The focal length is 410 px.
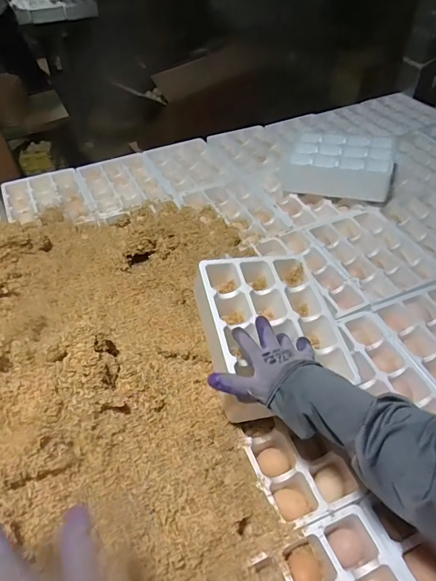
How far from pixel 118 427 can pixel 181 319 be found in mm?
243

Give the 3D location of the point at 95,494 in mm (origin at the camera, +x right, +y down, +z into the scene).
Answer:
(-128, 214, 429)

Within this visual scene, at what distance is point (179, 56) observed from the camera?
217.5 cm

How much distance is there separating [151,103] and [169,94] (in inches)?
4.45

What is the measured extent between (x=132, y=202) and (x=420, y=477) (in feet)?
2.641

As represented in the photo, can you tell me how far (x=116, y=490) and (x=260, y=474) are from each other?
7.57 inches

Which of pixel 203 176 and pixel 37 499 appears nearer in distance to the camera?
pixel 37 499

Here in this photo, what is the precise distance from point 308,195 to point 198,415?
61.2 centimetres

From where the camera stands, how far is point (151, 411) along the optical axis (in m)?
0.531

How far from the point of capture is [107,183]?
101.6cm

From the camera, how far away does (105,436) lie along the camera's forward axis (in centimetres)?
47.8

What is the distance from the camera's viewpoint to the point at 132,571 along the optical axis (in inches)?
16.17

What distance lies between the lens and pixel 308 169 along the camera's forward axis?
94.5 centimetres

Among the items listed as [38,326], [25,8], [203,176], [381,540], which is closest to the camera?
[381,540]

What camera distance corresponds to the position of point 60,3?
2.163 m

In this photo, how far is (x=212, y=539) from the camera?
0.471 metres

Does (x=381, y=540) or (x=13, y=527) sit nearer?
(x=13, y=527)

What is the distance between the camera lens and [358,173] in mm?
896

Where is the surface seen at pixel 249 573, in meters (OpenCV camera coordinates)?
(0.036, 0.322, 0.466)

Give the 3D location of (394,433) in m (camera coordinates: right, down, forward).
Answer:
(0.160, 0.130, 0.373)

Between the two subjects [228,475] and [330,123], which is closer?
[228,475]

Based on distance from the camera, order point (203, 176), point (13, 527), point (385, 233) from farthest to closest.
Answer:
point (203, 176) > point (385, 233) > point (13, 527)

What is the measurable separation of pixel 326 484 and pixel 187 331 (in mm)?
304
